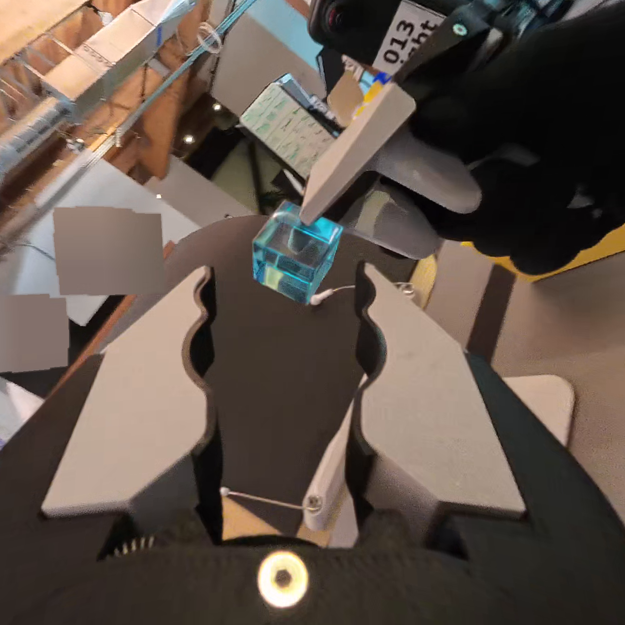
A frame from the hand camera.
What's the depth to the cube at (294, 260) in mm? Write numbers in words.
One hundred forty-three millimetres.
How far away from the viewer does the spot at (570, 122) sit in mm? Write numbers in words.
One hundred seventy-four millimetres.
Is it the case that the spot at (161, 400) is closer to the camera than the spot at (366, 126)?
Yes.
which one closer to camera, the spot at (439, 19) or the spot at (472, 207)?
The spot at (472, 207).
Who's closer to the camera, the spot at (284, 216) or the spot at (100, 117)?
The spot at (284, 216).
